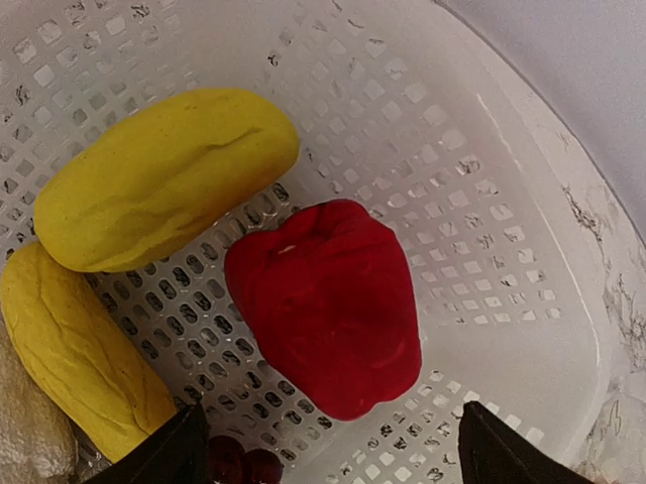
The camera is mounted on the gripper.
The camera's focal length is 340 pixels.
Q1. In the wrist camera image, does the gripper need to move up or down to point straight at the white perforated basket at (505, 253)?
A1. up

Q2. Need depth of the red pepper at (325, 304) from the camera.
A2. 11 centimeters

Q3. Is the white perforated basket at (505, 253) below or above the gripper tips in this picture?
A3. above

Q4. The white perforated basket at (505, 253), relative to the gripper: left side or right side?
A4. right

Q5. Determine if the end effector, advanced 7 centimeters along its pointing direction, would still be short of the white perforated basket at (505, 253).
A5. no

